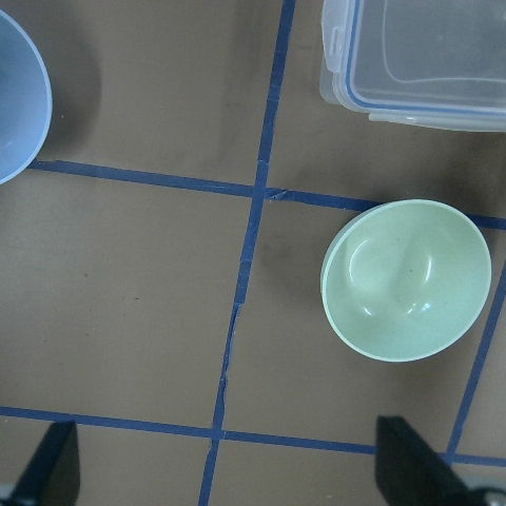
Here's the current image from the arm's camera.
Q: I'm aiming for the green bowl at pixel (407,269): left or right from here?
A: Right.
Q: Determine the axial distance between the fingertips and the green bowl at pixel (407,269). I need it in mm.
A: 282 millimetres.
